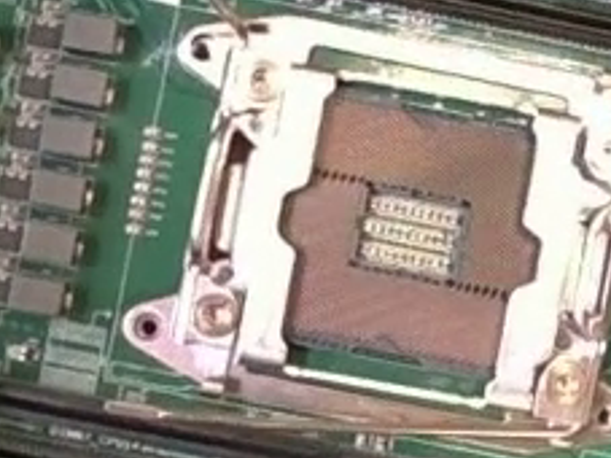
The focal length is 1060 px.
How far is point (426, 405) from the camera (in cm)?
21.0
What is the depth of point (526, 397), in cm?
20.8
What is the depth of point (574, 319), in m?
0.208
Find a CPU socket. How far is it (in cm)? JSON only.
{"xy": [410, 219], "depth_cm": 21.2}
